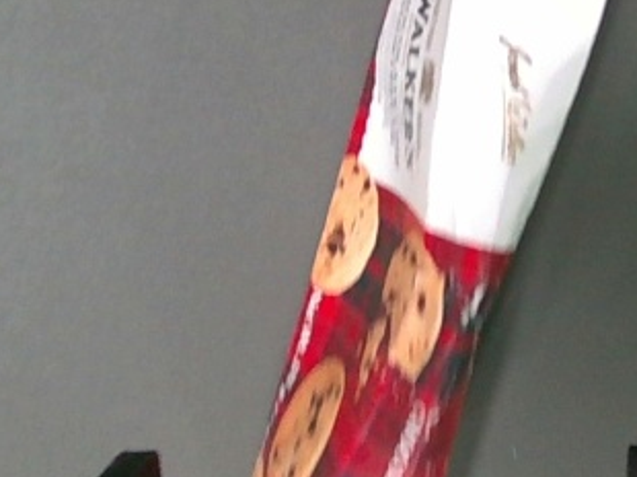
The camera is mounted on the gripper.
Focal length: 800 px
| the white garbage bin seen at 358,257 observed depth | White garbage bin not visible. |
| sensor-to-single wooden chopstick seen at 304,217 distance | Not visible. |
| depth reading for the point at 479,64 | 189 mm. |
| estimated 3D distance, the point at 177,336 to the box seen at 381,371 | 99 mm. |
